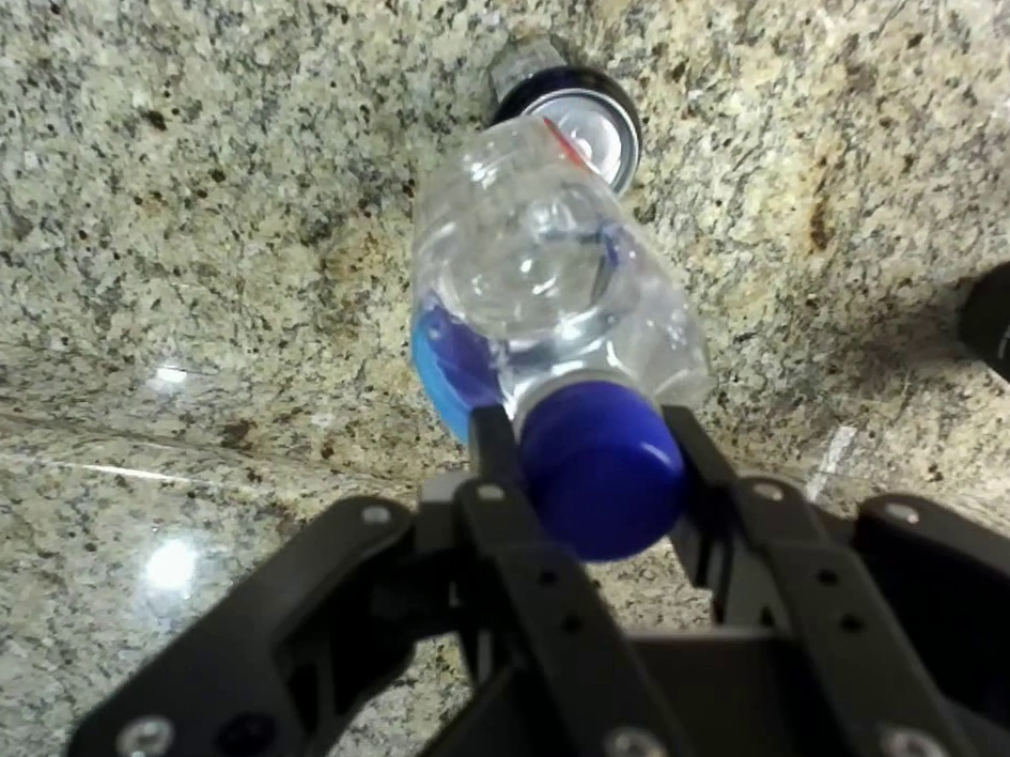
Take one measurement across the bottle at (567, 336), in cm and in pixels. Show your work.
True size ≈ 6.3 cm
Edges: (446, 422), (661, 271)
Apparent size = √((661 - 446)² + (422 - 271)²) = 263 px
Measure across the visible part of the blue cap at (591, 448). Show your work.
True size ≈ 3.5 cm
Edges: (561, 387), (642, 550)
Apparent size = √((642 - 561)² + (550 - 387)²) = 182 px
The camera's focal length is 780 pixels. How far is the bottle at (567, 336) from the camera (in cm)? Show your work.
Depth = focal length × true size / apparent size = 780 × 6.3 / 263 = 18.7 cm
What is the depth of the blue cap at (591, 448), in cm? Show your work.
Depth = focal length × true size / apparent size = 780 × 3.5 / 182 = 15.0 cm
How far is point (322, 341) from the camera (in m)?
0.50
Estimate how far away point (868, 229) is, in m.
0.46
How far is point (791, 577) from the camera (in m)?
0.10
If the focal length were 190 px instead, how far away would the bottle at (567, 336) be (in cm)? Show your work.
Depth = focal length × true size / apparent size = 190 × 6.3 / 263 = 4.6 cm
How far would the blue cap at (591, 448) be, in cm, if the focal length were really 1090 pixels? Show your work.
Depth = focal length × true size / apparent size = 1090 × 3.5 / 182 = 21.0 cm
